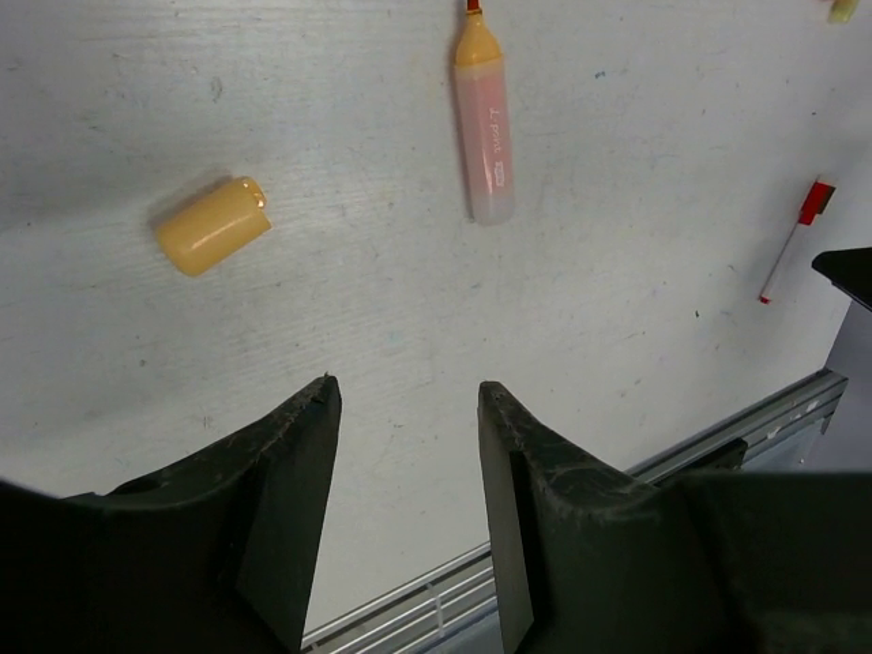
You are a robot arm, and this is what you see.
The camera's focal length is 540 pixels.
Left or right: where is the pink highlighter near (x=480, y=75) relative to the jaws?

right

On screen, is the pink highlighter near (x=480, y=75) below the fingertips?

no

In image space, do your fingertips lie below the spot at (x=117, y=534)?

no

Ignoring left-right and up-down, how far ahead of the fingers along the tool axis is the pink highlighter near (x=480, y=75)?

15.6 centimetres

